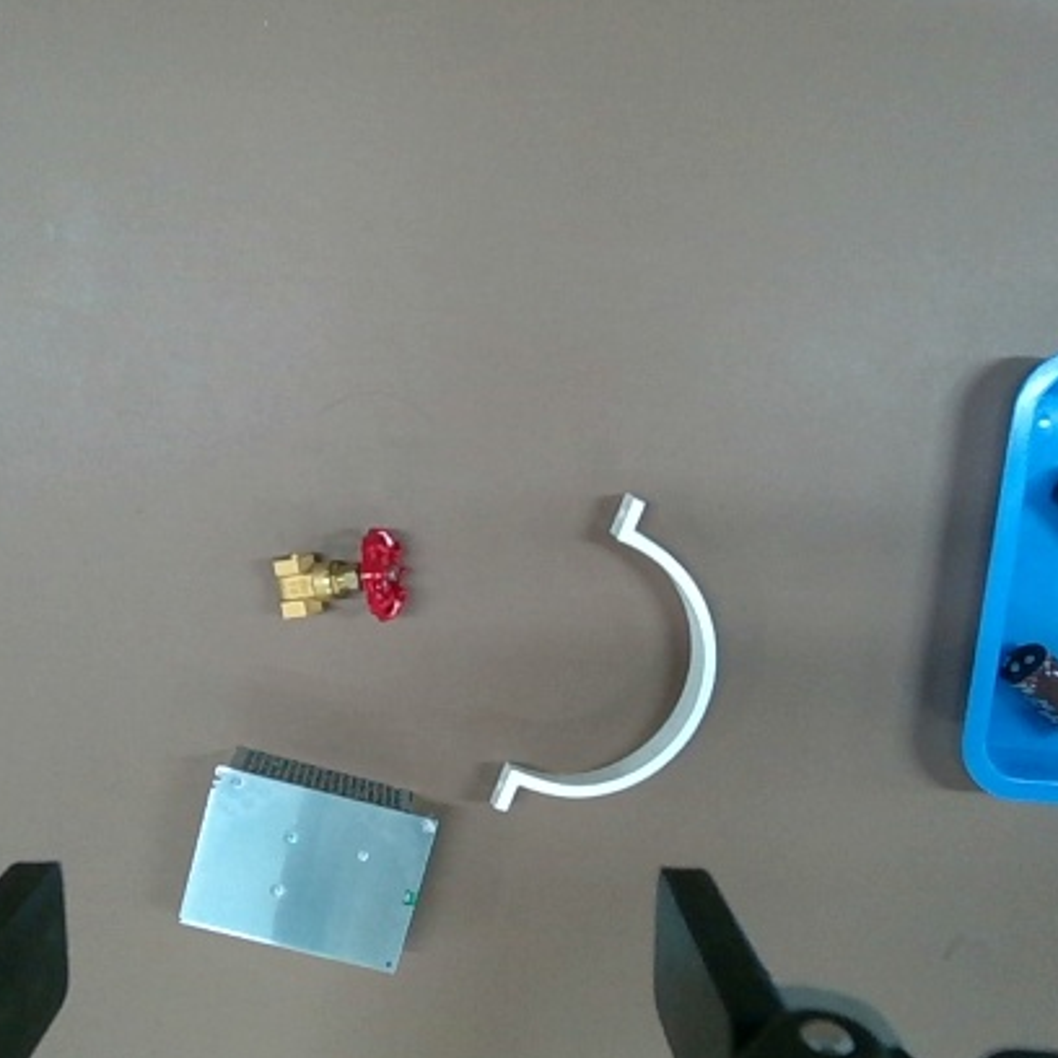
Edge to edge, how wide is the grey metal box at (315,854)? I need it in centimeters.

Roughly 12.9 centimeters.

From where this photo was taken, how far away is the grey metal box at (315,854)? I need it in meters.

Roughly 0.572 meters.

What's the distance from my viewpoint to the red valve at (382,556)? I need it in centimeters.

55.1 centimeters, roughly.

